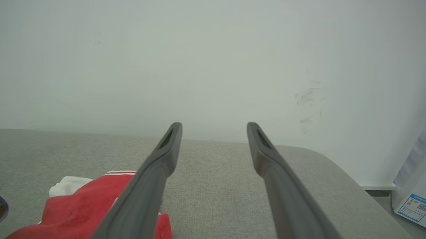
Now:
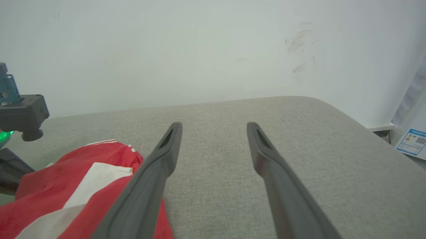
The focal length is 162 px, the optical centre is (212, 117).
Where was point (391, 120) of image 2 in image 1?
[393, 181]
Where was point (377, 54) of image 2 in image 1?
[380, 117]
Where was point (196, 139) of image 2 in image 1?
[207, 182]
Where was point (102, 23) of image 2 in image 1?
[136, 56]
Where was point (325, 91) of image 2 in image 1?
[329, 144]
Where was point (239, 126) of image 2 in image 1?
[248, 175]
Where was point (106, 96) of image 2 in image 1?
[123, 118]
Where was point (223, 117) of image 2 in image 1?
[233, 161]
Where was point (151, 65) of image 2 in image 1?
[171, 98]
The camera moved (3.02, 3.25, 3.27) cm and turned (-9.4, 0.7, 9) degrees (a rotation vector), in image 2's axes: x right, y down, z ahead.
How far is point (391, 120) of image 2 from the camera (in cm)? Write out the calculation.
Same point in image 1: (393, 181)
Lens distortion: too large to triangulate
Depth: about 71.8 cm
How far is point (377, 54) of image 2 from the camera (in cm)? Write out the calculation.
Same point in image 1: (380, 117)
Lens distortion: too large to triangulate
Depth: about 56.0 cm
